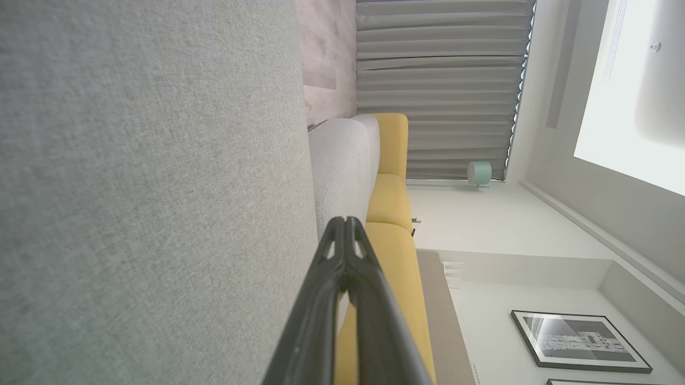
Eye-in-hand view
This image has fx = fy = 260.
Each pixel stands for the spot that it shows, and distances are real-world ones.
The distance separating pixel (x=522, y=89) and pixel (x=466, y=159) is roughly 1.02 meters.
Of pixel (x=418, y=118) and pixel (x=562, y=349), the more distant from the viewpoint is pixel (x=418, y=118).
From where the picture was taken, pixel (x=474, y=355) is about 1.39 meters away.
As far as I can tell, pixel (x=592, y=236) is 2.09 meters from the camera.
From the viewpoint of this photo, pixel (x=466, y=159) is 3.51 meters away.
The z-distance from the camera to pixel (x=522, y=89) is 3.09 meters.
